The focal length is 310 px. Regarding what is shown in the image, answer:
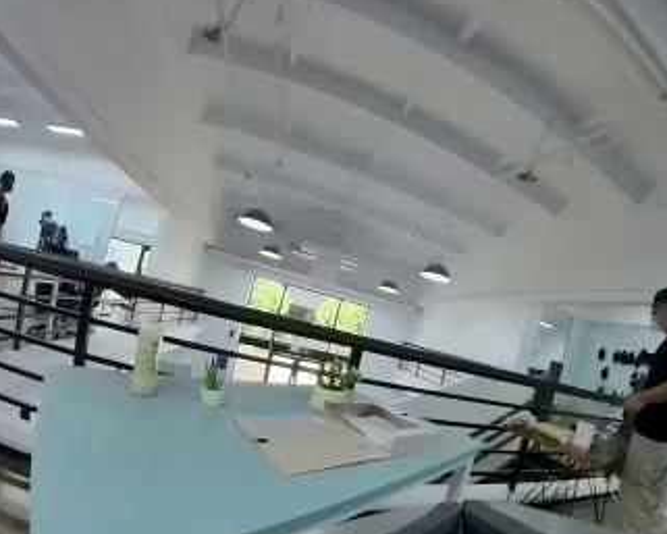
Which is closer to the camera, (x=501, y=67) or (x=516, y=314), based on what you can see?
(x=501, y=67)

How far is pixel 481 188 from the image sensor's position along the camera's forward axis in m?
4.843

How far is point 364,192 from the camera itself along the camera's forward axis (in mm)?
6215

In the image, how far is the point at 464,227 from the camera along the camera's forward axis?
19.928ft

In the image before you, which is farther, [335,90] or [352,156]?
[352,156]

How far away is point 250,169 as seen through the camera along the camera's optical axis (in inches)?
255.83

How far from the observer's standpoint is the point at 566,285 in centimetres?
367.3

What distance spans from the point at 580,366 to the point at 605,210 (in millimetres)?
3084

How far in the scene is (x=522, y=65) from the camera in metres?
2.506

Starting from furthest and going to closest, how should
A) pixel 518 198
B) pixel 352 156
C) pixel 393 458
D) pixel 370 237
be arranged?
pixel 370 237, pixel 352 156, pixel 518 198, pixel 393 458

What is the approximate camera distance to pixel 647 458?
86.1 cm

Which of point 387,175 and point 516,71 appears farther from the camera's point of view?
point 387,175

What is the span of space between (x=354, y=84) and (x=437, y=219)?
314.3 centimetres

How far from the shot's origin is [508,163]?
4066 millimetres

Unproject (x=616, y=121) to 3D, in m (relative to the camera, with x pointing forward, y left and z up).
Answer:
(2.337, -2.601, 1.711)

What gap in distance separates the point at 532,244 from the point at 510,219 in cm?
75.1

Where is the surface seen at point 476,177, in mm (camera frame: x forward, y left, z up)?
(4655, -2109, 1491)

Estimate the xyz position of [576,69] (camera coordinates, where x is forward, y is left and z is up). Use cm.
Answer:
(218.3, -191.8, 195.3)

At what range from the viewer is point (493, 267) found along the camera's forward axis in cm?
549.5

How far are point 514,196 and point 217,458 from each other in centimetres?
529.9

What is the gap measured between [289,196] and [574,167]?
210.40 inches

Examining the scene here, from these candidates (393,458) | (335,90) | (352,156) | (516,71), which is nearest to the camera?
(393,458)

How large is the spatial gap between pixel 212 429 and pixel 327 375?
453 millimetres
